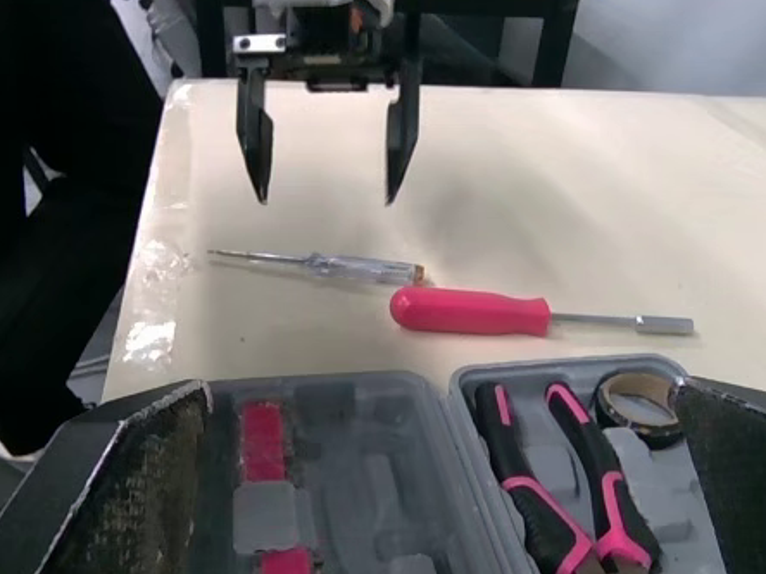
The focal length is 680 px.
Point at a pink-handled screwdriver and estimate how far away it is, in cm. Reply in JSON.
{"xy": [420, 307], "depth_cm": 35.5}
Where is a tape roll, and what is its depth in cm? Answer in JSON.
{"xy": [630, 399], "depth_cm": 31.1}
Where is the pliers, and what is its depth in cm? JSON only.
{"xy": [608, 567], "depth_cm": 23.9}
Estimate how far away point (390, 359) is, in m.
0.343
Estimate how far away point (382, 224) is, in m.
0.451
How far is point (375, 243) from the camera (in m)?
0.433
